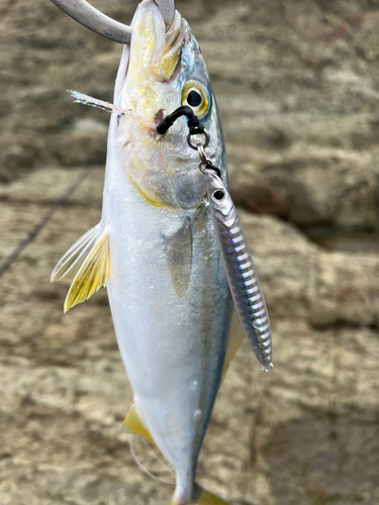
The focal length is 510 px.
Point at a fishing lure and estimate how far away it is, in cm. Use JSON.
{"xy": [240, 269], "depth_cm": 19.9}
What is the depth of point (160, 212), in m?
0.226
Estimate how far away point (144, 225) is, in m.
0.225
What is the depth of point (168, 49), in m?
0.212
